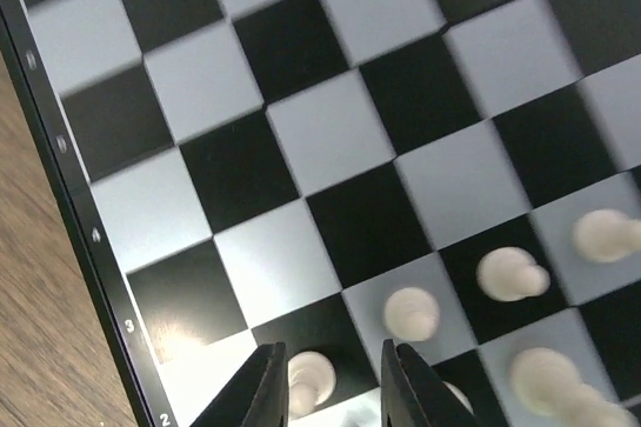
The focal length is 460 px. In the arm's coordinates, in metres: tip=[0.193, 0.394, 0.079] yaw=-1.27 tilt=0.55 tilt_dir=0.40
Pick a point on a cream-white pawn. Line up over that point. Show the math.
Cream-white pawn: at (509, 275)
Spot straight below the gripper: (342, 333)
Gap right in the image: about 0.047 m
Gap up in the image: about 0.019 m
Image right, in the arm's axes = (cos(yaw), sin(yaw)) = (cos(-1.27), sin(-1.27)) = (0.296, -0.955)
Image up, in the arm's axes = (-sin(yaw), cos(yaw)) = (0.955, 0.296)
Move = gap right * image right + gap up * image up = 0.047 * (0.296, -0.955) + 0.019 * (0.955, 0.296) = (0.032, -0.039) m
Target = tip + move = (0.193, 0.394) + (0.032, -0.039) = (0.225, 0.355) m
Distance to move = sqrt(0.032^2 + (-0.039)^2) = 0.050 m
Lined up before the move (within 0.02 m)? 0.050 >= 0.02, so no
